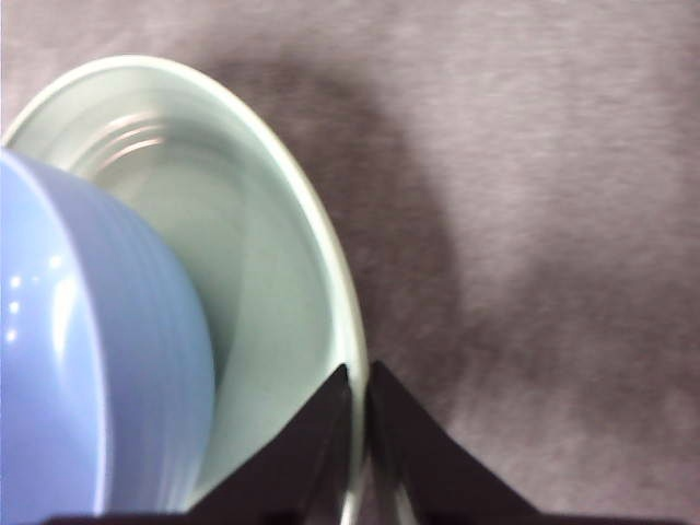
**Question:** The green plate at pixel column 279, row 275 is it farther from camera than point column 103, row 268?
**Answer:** yes

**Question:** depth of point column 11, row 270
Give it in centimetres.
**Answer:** ~17.7 cm

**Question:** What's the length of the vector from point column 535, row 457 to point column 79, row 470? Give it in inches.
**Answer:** ~5.7 in

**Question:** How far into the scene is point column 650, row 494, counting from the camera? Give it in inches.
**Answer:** ~4.3 in

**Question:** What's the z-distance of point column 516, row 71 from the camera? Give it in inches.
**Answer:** ~5.3 in

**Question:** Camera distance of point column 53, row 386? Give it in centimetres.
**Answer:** ~18.3 cm

